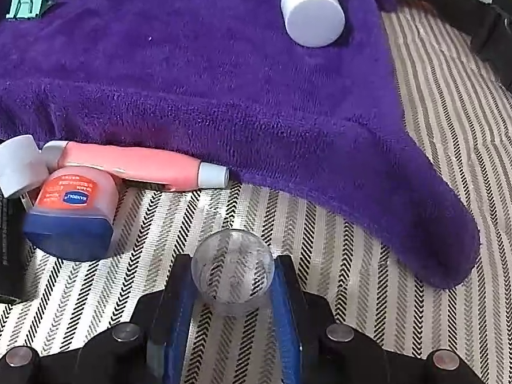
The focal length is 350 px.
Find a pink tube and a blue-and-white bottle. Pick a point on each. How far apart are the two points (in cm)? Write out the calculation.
Pink tube: pixel (135, 165), depth ≈ 14.1 cm
Blue-and-white bottle: pixel (309, 2), depth ≈ 17.8 cm
Difference in the image plane ≈ 12.5 cm
Depth difference = 17.8 - 14.1 = 3.7 cm
Distance = sqrt(difference in the image plane^2 + depth difference^2) = sqrt(12.5^2 + 3.7^2) = 13.0 cm
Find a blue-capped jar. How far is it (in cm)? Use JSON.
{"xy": [74, 211], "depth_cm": 12.0}
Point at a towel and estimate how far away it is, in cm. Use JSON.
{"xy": [169, 62], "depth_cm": 19.4}
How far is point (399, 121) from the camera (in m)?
0.117
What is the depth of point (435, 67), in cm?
20.5
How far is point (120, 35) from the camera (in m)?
0.214
